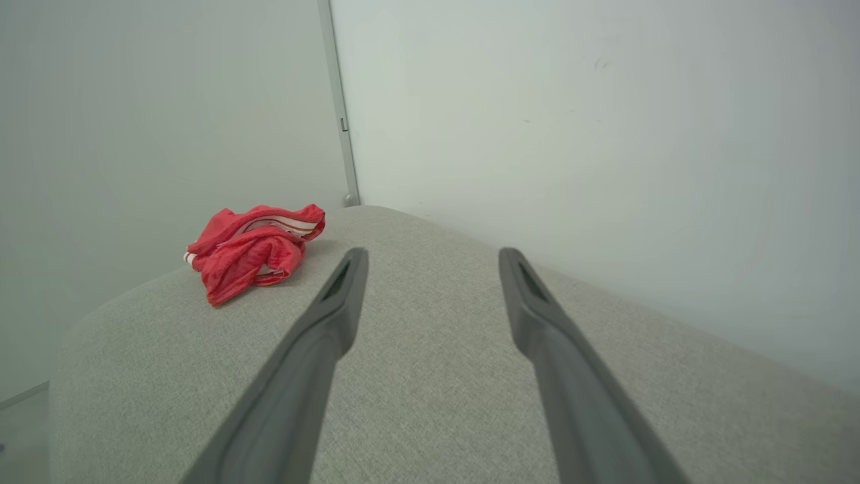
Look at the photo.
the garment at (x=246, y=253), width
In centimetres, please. 9.4 centimetres
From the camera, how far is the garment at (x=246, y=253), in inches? 15.4 inches
